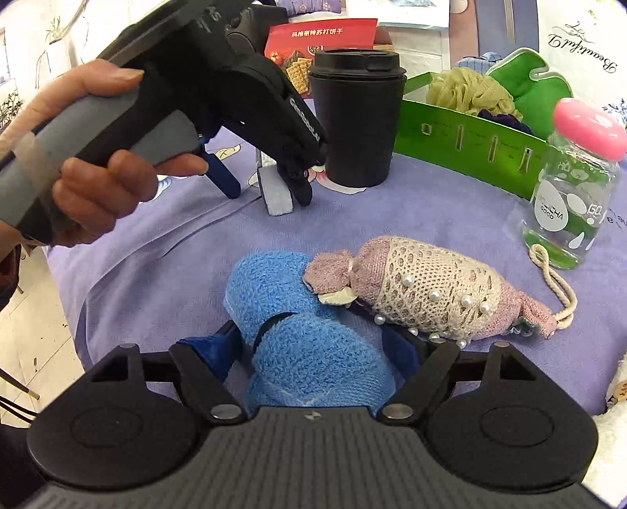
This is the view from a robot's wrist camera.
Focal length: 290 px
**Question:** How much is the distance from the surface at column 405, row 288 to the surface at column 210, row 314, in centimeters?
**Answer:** Approx. 11.1 centimeters.

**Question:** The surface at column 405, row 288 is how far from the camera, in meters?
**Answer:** Approx. 0.124 meters.

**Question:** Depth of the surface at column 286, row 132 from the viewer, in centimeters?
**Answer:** Approx. 15.4 centimeters.

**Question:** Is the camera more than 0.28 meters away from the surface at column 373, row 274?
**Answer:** No.

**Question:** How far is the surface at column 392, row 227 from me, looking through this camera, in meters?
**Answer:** Approx. 0.216 meters.

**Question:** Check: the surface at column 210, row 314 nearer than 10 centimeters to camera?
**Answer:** No.

